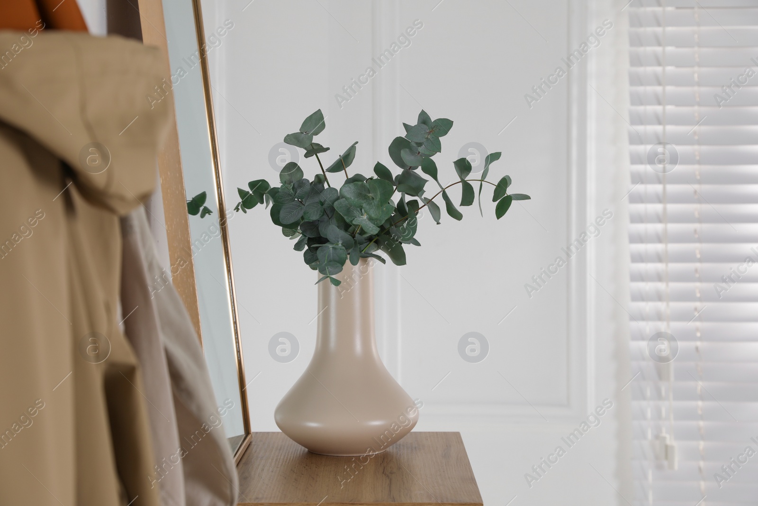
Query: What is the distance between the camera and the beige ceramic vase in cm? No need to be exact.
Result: Approximately 89 centimetres
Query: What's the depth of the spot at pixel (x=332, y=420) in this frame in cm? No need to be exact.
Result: Approximately 87 centimetres
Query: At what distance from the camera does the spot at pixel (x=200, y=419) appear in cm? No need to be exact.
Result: Approximately 54 centimetres
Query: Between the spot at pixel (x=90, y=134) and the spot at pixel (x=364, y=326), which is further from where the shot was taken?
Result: The spot at pixel (x=364, y=326)
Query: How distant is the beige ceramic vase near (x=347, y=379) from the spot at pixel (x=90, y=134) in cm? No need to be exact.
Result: Approximately 52 centimetres
